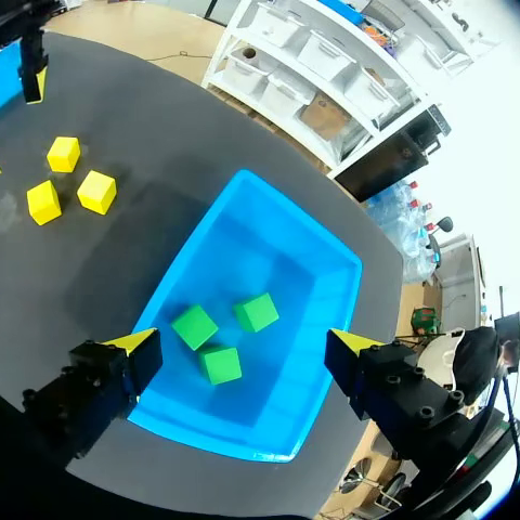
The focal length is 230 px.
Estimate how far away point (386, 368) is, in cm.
6.2
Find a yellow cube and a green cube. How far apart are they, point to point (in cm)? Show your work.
Yellow cube: at (96, 192), depth ≈ 17.6 cm
Green cube: at (195, 327), depth ≈ 18.4 cm
Offset across the image ≈ 15.7 cm
Depth offset = 18.4 − 17.6 = 0.8 cm
Straight-line distance = √(offset across the image² + depth offset²) = √(15.7² + 0.8²) = 15.7 cm
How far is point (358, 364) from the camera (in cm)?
7.3
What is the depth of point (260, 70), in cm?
101.7
